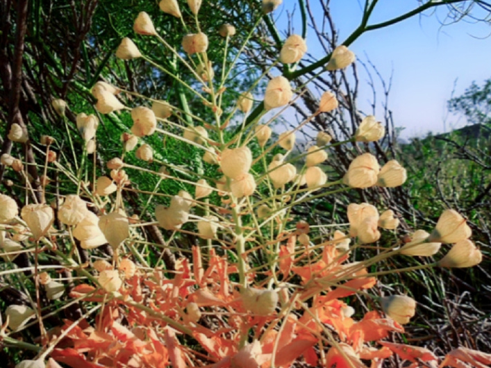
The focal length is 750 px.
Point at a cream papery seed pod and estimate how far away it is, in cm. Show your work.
Location: (462, 255)
Edges: (439, 262), (479, 251)
Size in the image = sqrt((479 - 439)^2 + (262 - 251)^2) = 41 px
Physical size: about 3.8 cm
Depth = focal length * physical size / size in the image = 750 * 3.8 / 41 = 69.5 cm
